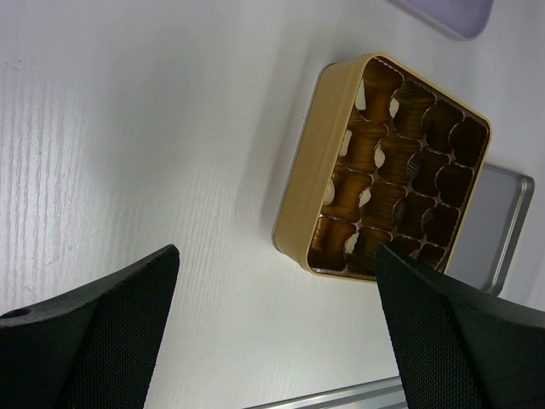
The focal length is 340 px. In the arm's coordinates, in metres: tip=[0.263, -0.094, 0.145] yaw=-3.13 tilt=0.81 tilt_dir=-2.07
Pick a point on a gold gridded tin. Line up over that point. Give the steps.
Gold gridded tin: at (308, 170)
Where the gripper would land: (198, 199)
Error right in the picture: about 0.086 m
Error up in the picture: about 0.022 m
Picture right, in the arm's axes = (cos(yaw), sin(yaw)) = (cos(-3.13), sin(-3.13)) = (-1.000, -0.012)
Picture up, in the arm's axes = (-sin(yaw), cos(yaw)) = (0.012, -1.000)
Move = error right * picture right + error up * picture up = 0.086 * (-1.000, -0.012) + 0.022 * (0.012, -1.000) = (-0.086, -0.023) m
Target = tip + move = (0.263, -0.094) + (-0.086, -0.023) = (0.177, -0.117) m
Distance to move = sqrt((-0.086)^2 + (-0.023)^2) = 0.089 m
Already lined up (within 0.02 m)? 0.089 >= 0.02, so no
